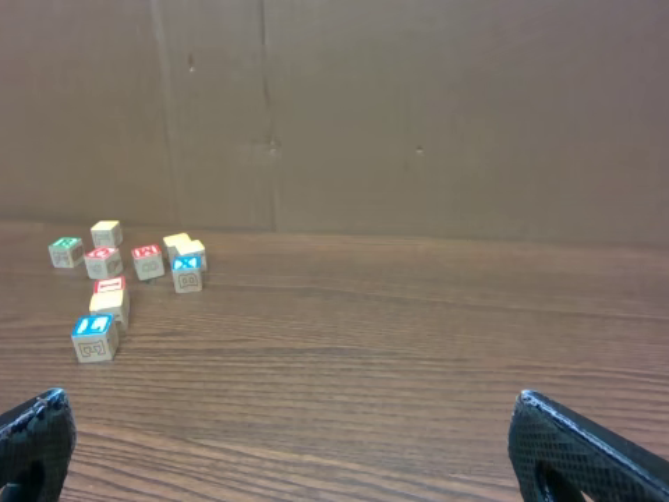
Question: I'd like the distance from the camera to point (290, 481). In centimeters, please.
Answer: 28.6 centimeters

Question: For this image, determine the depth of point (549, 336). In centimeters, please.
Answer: 43.0 centimeters

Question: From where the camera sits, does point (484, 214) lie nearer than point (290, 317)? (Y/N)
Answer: N

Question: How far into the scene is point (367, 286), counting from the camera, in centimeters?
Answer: 50.9 centimeters

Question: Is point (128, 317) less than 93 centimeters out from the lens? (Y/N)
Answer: Y

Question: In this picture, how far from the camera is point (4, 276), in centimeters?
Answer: 52.2 centimeters

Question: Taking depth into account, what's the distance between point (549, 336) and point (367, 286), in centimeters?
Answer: 18.1 centimeters

